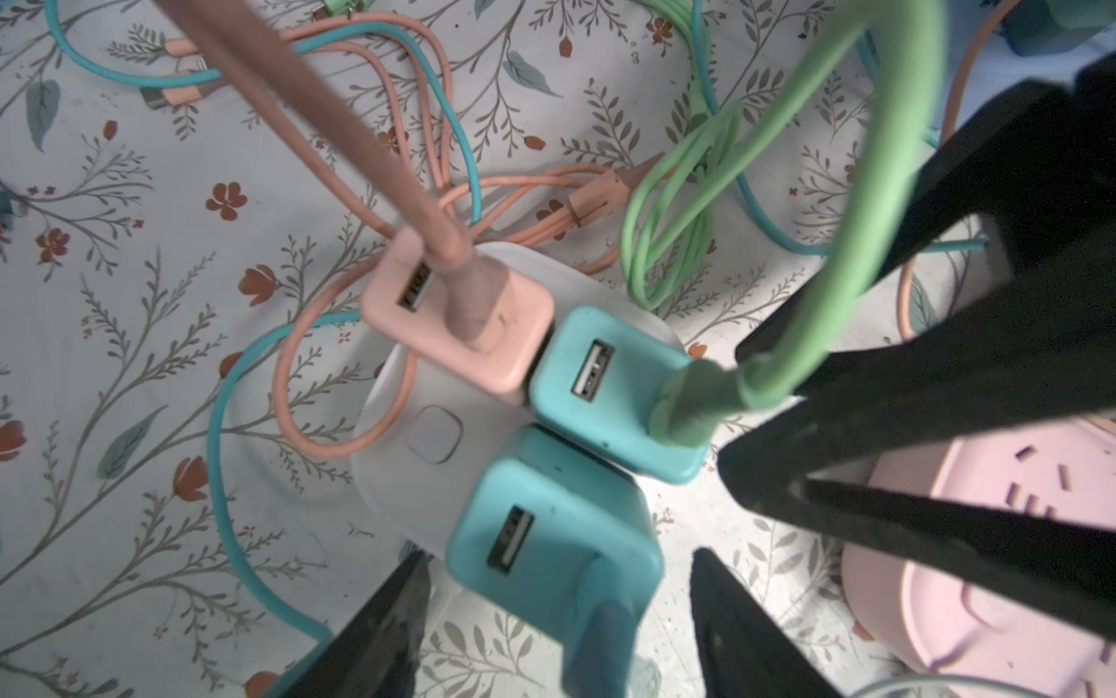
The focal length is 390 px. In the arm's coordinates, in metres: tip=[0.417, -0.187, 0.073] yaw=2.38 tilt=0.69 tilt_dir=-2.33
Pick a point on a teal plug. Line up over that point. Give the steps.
Teal plug: at (602, 374)
Where the gripper would land: (555, 525)
Offset right in the image ≈ 0.010 m
Offset up in the image ≈ 0.041 m
Image right, in the arm's axes = (cos(yaw), sin(yaw)) = (cos(2.38), sin(2.38)) = (-0.724, 0.690)
Image up, in the arm's axes = (-sin(yaw), cos(yaw)) = (-0.690, -0.724)
Move = offset right · image right + offset up · image up = 0.010 · (-0.724, 0.690) + 0.041 · (-0.690, -0.724) = (-0.036, -0.023) m
Goal = tip + move = (0.417, -0.187) + (-0.036, -0.023) = (0.381, -0.210) m
Distance to move = √((-0.036)² + (-0.023)²) = 0.043 m
Already lined up (within 0.02 m)? 0.043 ≥ 0.02, so no
